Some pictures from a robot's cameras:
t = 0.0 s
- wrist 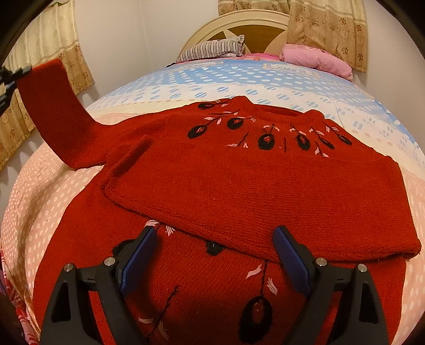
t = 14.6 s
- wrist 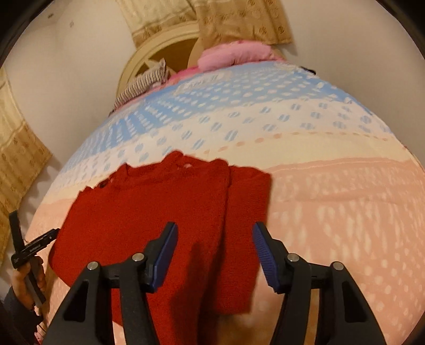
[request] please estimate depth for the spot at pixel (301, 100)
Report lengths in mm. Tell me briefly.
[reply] Depth: 325 mm.
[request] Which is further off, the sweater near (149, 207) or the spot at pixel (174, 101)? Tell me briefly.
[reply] The spot at pixel (174, 101) sits farther back.
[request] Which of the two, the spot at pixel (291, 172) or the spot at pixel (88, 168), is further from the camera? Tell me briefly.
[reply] Farther: the spot at pixel (88, 168)
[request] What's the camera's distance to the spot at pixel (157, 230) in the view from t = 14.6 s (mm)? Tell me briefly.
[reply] Depth: 197 mm.
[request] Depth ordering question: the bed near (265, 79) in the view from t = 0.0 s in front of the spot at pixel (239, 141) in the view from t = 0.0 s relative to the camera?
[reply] no
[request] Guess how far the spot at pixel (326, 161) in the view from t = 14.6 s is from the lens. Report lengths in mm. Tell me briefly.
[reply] 192 mm from the camera.
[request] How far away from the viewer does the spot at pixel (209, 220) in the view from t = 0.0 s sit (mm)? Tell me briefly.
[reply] 120 mm from the camera.
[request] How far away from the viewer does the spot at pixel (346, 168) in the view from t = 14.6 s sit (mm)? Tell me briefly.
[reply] About 173 mm from the camera.
